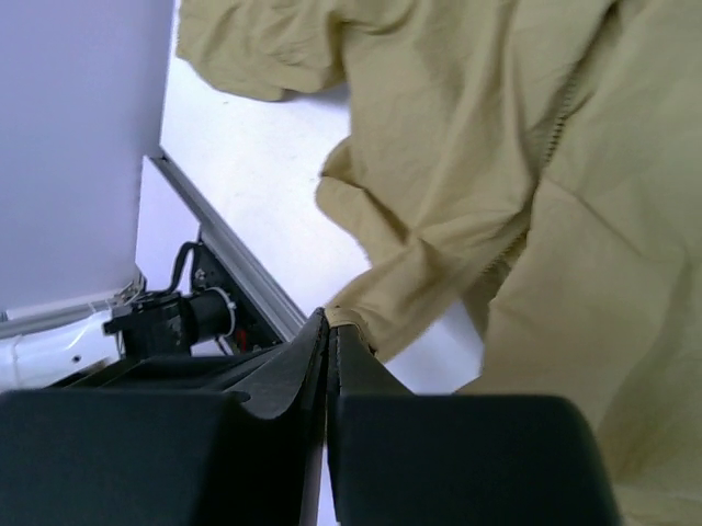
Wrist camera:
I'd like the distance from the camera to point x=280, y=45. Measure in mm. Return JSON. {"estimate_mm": 300}
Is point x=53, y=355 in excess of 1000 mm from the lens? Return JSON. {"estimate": false}
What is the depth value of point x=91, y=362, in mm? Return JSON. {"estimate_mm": 427}
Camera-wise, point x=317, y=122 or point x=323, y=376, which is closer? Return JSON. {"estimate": "point x=323, y=376"}
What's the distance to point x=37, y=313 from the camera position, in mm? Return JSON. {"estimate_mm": 722}
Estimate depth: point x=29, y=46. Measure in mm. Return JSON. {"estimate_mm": 503}
